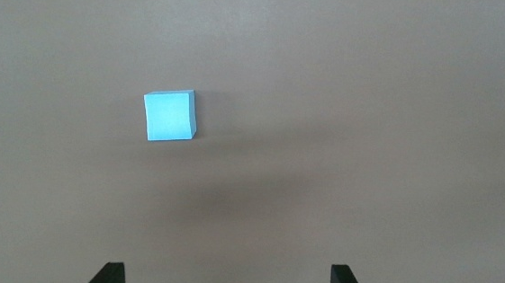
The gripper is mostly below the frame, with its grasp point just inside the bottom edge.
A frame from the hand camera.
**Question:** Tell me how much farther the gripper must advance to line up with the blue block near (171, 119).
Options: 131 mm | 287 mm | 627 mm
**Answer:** 287 mm

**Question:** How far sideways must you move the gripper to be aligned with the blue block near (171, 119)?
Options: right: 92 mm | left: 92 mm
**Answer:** left: 92 mm

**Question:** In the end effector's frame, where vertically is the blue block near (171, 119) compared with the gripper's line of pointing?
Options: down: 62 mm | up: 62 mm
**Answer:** up: 62 mm

